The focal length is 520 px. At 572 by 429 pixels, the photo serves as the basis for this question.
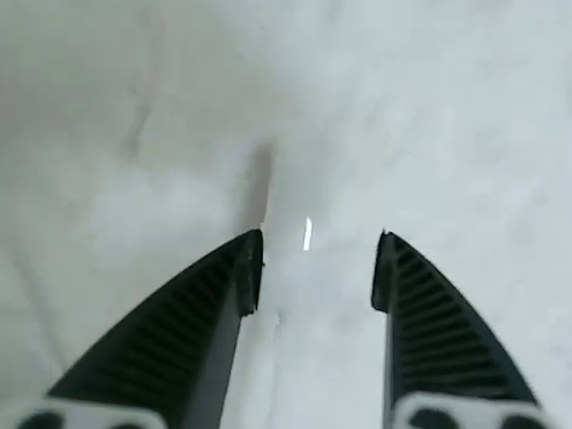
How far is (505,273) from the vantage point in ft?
0.492

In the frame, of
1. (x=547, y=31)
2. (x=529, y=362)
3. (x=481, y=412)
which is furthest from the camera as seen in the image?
(x=529, y=362)

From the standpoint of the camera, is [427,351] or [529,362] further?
[529,362]

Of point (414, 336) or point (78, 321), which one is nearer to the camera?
point (414, 336)

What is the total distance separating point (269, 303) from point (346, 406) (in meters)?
0.049

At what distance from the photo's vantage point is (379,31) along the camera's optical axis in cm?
12.0

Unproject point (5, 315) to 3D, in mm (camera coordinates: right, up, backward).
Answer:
(-88, -32, -168)

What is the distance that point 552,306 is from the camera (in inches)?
6.08

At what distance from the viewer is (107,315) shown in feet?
0.546

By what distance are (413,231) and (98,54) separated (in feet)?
0.307

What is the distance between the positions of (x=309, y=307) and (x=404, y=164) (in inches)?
2.12

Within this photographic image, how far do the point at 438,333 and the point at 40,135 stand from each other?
110 mm

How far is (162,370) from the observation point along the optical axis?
0.092 m

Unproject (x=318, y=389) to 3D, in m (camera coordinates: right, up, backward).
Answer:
(0.011, -0.058, -0.176)

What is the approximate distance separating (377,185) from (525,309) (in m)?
0.062

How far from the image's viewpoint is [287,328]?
0.539 feet

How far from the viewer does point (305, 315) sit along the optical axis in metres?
0.162

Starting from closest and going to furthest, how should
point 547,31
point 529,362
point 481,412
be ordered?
point 481,412
point 547,31
point 529,362

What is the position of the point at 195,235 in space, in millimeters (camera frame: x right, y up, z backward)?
(-26, -6, -150)

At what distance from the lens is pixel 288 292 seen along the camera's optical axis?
158 millimetres

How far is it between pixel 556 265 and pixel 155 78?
121mm

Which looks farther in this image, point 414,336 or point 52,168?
point 52,168

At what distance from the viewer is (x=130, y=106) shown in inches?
5.20
